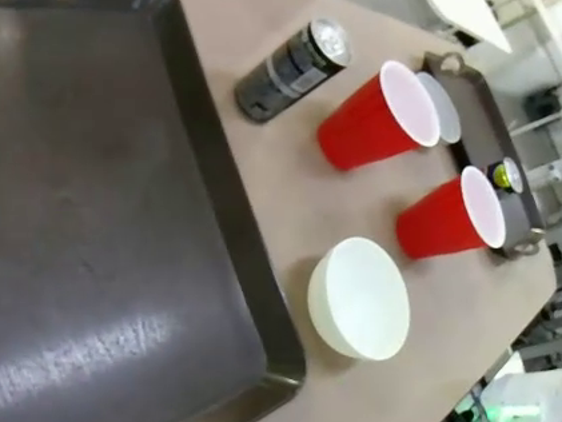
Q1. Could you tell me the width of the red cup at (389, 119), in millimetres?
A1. I'd say 79 mm.

